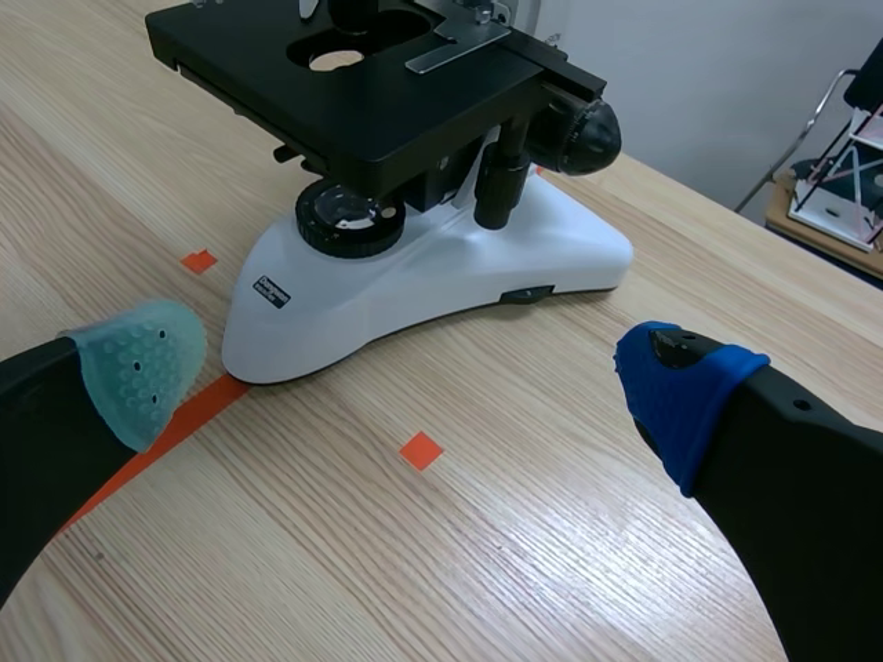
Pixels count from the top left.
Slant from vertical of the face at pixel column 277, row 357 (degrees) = 22
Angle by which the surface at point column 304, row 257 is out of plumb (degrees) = 61
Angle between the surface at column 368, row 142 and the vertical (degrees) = 89
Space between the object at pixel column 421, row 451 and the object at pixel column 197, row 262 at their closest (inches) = 7.8
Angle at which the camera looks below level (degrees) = 52
